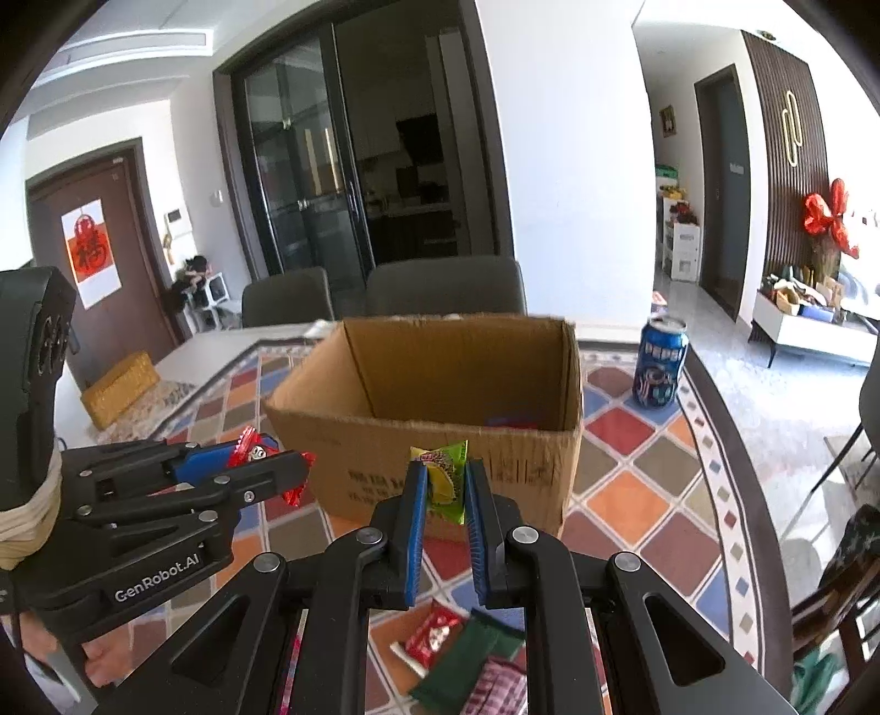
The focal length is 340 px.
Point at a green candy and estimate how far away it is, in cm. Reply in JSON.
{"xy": [447, 483], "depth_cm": 11.2}
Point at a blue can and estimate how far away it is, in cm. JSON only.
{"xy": [660, 363], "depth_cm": 33.9}
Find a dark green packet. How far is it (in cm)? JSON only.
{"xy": [467, 660], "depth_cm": 17.8}
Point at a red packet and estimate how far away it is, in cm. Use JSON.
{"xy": [431, 638], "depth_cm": 19.1}
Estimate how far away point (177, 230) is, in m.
1.602
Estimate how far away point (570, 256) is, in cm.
123.5
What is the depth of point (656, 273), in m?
2.914
